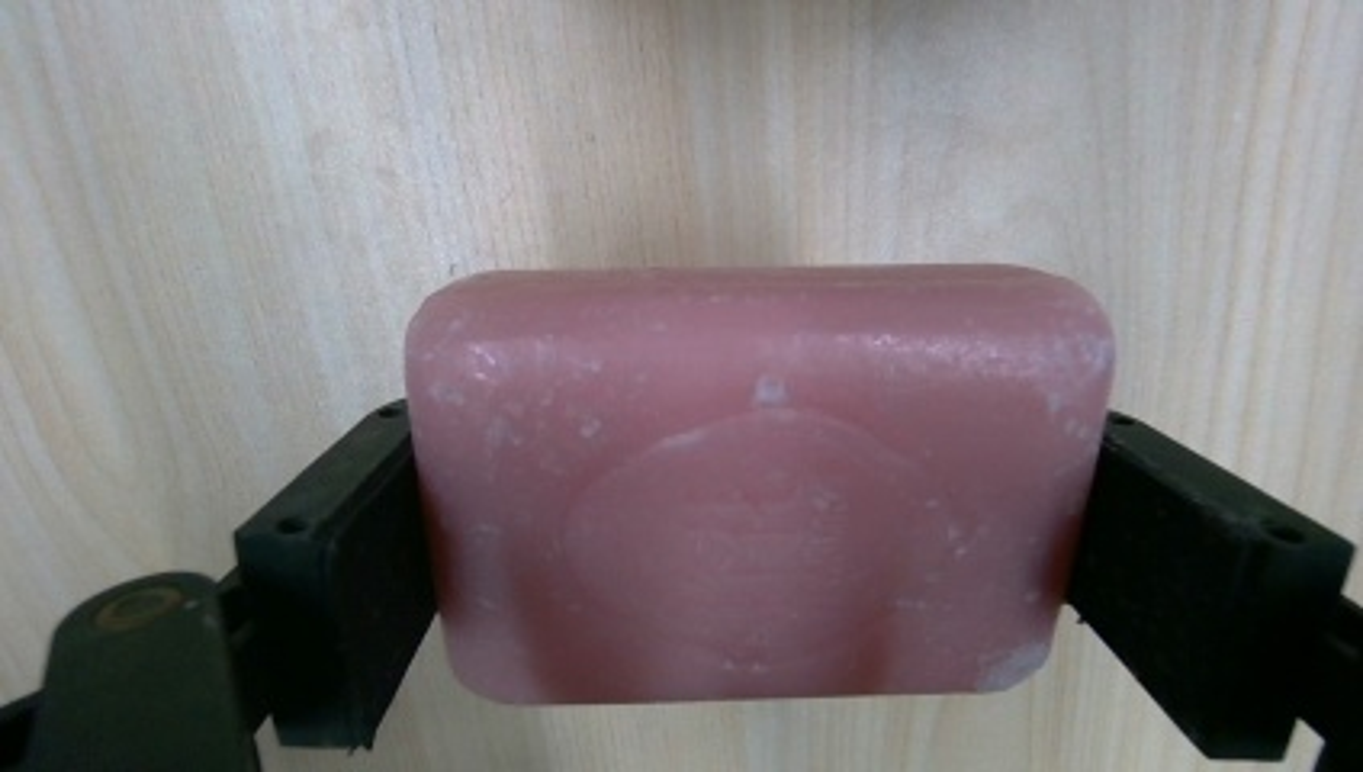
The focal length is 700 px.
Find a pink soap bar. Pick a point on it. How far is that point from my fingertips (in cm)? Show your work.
Where the fingertips would meet: pixel (735, 426), depth ~ 11.2 cm
Pink soap bar: pixel (753, 461), depth ~ 7.4 cm
Forward = object depth - fingertip depth = 7.4 - 11.2 = -3.8 cm
Right of the fingertips ~ -0.1 cm
Down from the fingertips ~ 0.2 cm
Total distance = sqrt(forward**2 + right**2 + down**2) = sqrt((-3.8)**2 + (-0.1)**2 + 0.2**2) = 3.8 cm
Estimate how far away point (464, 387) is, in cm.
7.2
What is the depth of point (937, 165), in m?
0.14
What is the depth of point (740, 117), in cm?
13.3
